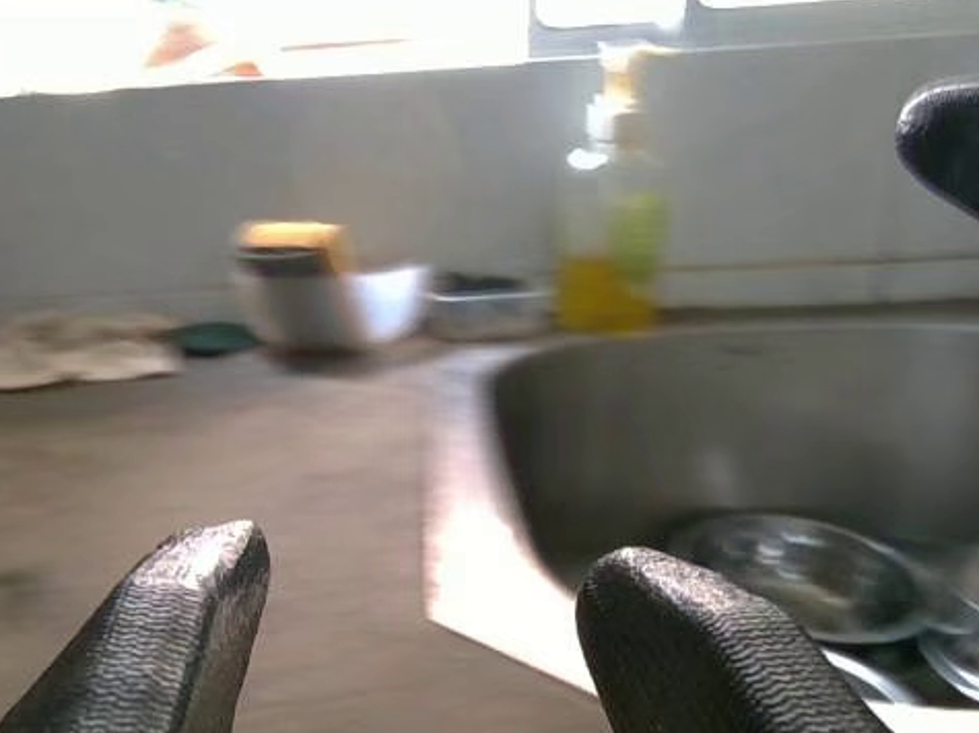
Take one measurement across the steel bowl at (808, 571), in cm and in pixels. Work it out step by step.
Physical size ≈ 15.9 cm
Opposite edges: (705, 520), (922, 628)
Size in pixels = √((922 − 705)² + (628 − 520)²) = 242 px
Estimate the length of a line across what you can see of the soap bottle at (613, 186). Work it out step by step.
Physical size ≈ 19.2 cm
Opposite edges: (610, 331), (617, 47)
Size in pixels = √((617 − 610)² + (331 − 47)²) = 284 px
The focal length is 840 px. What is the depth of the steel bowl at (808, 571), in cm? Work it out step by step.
Distance = focal length × physical size / size in pixels = 840 × 15.9 / 242 = 55.2 cm
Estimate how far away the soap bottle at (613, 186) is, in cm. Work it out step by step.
Distance = focal length × physical size / size in pixels = 840 × 19.2 / 284 = 56.8 cm
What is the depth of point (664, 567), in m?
0.092
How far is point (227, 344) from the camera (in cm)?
62.7
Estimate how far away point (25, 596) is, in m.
0.283
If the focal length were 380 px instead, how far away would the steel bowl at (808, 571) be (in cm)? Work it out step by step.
Distance = focal length × physical size / size in pixels = 380 × 15.9 / 242 = 25.0 cm
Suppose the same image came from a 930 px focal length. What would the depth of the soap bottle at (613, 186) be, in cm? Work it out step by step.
Distance = focal length × physical size / size in pixels = 930 × 19.2 / 284 = 62.9 cm
